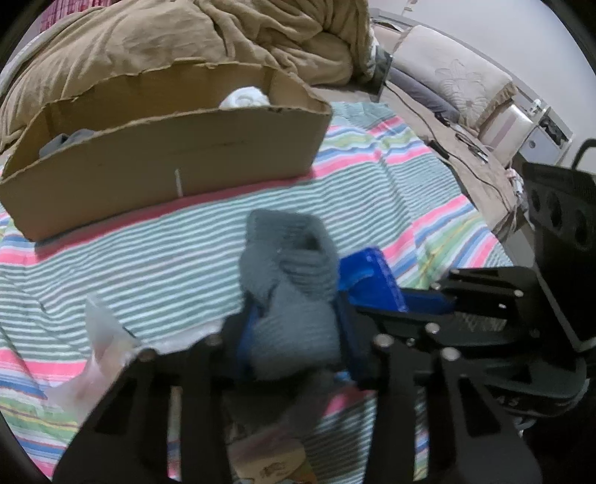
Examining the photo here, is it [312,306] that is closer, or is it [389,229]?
[312,306]

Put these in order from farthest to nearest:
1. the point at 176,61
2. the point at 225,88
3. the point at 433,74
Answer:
the point at 433,74, the point at 225,88, the point at 176,61

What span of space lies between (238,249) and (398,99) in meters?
0.878

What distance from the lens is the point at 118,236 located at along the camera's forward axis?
4.62 inches

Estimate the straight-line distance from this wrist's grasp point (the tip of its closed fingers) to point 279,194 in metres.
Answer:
0.085

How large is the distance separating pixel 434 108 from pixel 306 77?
30.28 inches

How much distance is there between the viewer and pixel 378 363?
68mm

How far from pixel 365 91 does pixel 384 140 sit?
1.516 ft

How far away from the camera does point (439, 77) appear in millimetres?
790

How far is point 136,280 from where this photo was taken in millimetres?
109

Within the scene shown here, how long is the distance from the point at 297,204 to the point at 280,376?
12.9 centimetres

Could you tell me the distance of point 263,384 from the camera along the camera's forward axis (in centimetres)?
8.1

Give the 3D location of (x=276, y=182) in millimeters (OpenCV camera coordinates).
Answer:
(-16, -47, 181)

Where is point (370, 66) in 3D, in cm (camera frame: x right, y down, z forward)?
(23.1, -54.1, 53.0)

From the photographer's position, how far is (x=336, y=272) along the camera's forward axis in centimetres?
11.5

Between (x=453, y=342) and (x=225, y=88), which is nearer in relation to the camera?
(x=453, y=342)

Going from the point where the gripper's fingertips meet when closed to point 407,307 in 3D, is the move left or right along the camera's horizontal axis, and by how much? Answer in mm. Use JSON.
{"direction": "right", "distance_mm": 68}

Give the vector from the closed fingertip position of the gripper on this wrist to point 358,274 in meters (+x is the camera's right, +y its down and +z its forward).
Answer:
(0.037, -0.015, 0.000)

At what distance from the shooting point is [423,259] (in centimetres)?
17.8

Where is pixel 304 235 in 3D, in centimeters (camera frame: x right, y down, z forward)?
(0.4, -0.3, 12.7)

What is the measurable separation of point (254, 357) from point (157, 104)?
23.3 centimetres

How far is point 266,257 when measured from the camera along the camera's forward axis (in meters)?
0.118

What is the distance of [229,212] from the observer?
15.4 centimetres

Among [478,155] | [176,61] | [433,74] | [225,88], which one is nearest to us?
[176,61]

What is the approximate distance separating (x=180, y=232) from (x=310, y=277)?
88 millimetres

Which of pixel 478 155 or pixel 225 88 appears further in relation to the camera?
pixel 478 155

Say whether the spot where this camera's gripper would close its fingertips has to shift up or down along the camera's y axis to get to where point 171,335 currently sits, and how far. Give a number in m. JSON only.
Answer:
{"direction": "down", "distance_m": 0.020}
